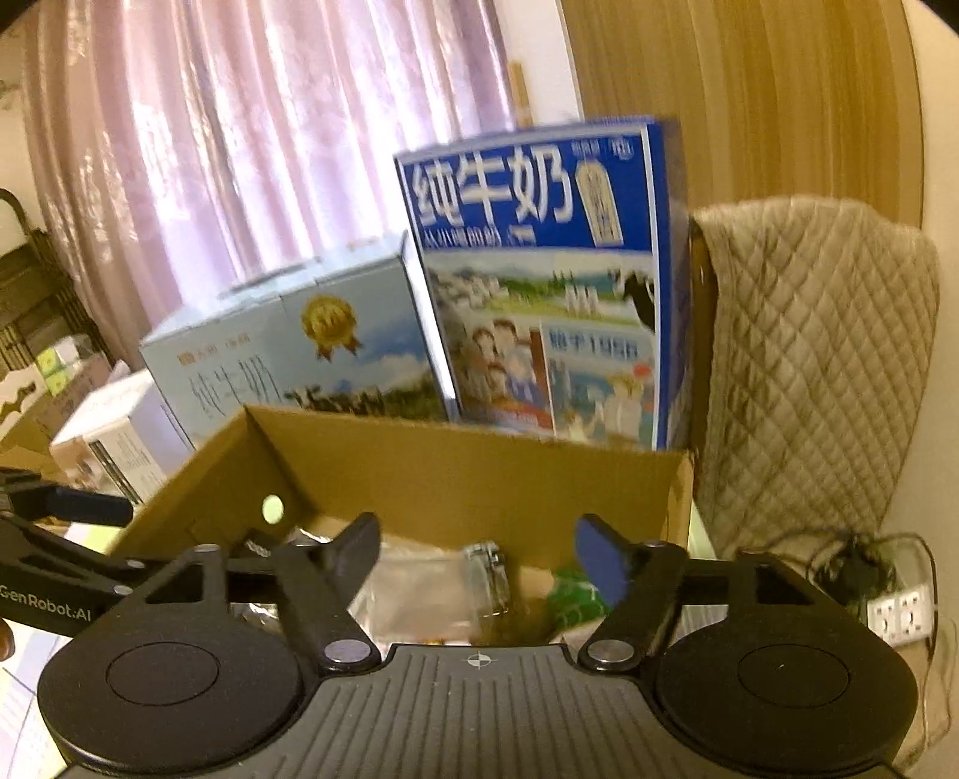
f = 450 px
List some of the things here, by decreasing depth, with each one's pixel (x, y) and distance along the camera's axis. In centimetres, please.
white cardboard box: [124, 438], 39.6 cm
beige quilted chair cover: [826, 310], 37.0 cm
open cardboard box: [271, 471], 36.9 cm
blue milk carton box: [341, 332], 35.8 cm
blue milk carton box: [554, 263], 32.1 cm
clear plastic package: [410, 595], 30.2 cm

